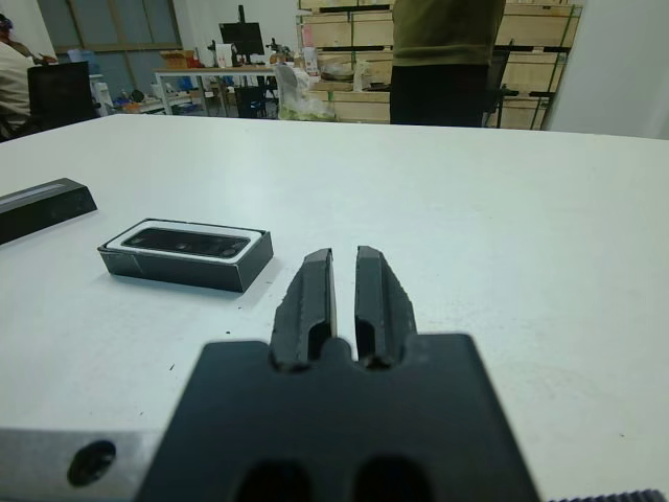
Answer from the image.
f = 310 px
Prompt: Checking: how far is the point at 19,162 from the point at 154,258? (in mm)
Response: Best guess: 503 millimetres.

Prompt: Compute the depth of the point at 599,435 in camera coordinates. (in mm)
Response: The camera is 128 millimetres from the point at 599,435.

Prompt: Camera distance of the point at 618,254? (in mm)
Response: 243 millimetres, roughly.

